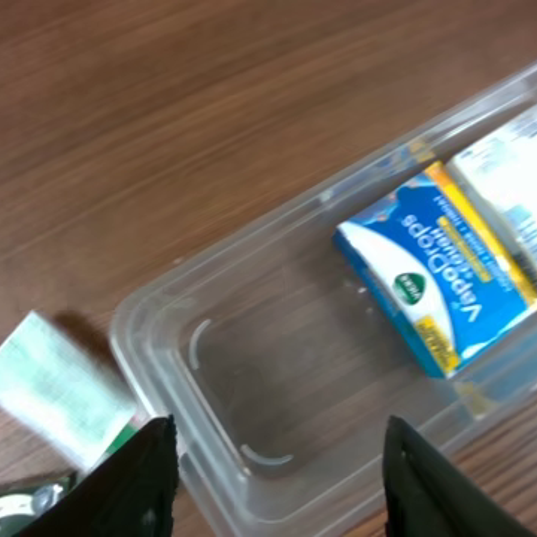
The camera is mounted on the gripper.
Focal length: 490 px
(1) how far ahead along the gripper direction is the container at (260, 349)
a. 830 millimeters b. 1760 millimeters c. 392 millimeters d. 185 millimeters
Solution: d. 185 millimeters
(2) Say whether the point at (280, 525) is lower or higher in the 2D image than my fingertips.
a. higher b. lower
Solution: b. lower
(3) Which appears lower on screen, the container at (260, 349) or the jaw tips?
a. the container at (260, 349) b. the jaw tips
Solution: b. the jaw tips
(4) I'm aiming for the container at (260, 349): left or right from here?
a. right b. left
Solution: b. left
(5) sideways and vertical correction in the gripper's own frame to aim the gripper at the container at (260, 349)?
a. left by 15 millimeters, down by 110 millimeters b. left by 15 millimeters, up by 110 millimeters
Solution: a. left by 15 millimeters, down by 110 millimeters
